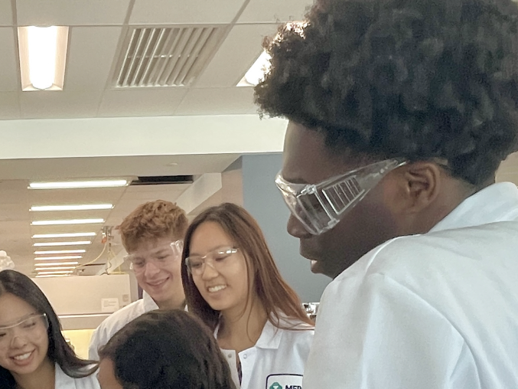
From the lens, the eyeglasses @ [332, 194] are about 45.7in away.
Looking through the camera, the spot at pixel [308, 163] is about 46.4in away.
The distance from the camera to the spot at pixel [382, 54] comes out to 42.9in.
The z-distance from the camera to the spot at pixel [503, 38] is 42.7in.
